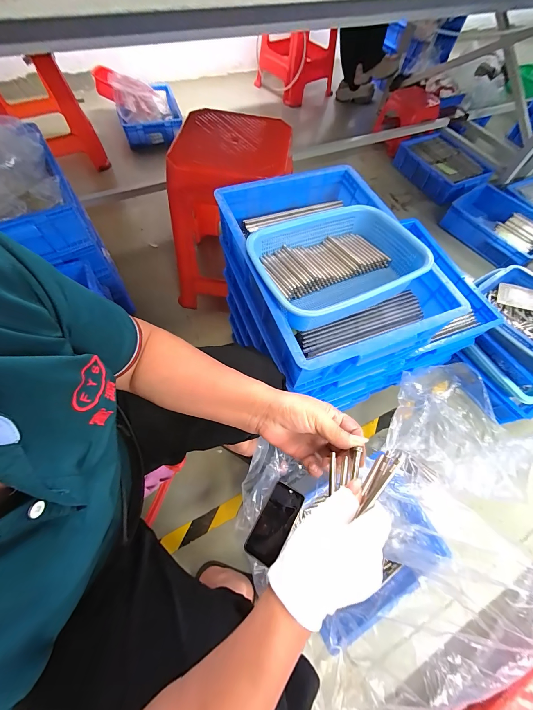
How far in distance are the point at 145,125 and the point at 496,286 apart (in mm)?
1587

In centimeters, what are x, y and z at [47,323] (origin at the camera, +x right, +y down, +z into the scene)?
(-17.0, -2.5, 21.3)

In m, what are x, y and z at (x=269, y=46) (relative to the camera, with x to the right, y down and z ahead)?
(0.016, -1.635, 1.454)

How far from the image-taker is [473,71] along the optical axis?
5.517ft

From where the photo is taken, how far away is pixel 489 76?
1.798 m

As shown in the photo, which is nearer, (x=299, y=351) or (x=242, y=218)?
(x=299, y=351)

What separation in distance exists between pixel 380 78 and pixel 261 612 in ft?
8.121

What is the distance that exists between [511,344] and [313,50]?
197.3 cm

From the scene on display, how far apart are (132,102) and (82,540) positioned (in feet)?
5.666

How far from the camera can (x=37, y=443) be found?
7.16 inches

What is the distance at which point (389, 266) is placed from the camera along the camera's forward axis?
1.752ft

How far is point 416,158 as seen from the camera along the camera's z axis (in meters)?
1.417

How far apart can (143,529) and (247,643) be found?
270 mm

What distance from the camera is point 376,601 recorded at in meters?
0.590

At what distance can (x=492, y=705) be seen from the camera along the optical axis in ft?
1.742

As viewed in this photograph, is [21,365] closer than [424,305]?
Yes

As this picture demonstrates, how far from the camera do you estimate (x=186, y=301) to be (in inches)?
38.89

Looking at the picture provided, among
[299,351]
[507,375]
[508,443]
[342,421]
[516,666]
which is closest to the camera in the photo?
[342,421]

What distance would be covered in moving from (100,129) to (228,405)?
1.957m

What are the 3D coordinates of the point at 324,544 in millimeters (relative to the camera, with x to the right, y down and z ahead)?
(53, 174, 252)

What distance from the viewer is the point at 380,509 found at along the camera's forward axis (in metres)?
0.259

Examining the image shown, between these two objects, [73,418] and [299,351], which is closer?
[73,418]

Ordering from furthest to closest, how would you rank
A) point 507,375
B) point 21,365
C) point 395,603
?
point 507,375 > point 395,603 > point 21,365
